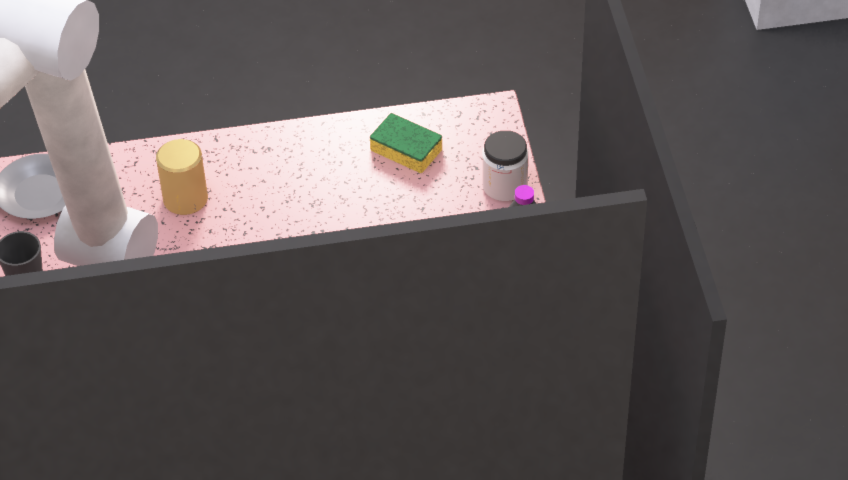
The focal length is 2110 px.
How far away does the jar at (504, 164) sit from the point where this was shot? Looks like 3.39 m.
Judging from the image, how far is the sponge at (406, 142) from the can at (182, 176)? My estimate is 0.38 m.
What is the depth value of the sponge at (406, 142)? 3.50 m, roughly.
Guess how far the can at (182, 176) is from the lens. Depth: 3.38 m.
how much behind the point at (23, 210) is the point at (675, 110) 1.12 m.
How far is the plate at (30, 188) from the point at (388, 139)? Around 0.60 m, point to point.
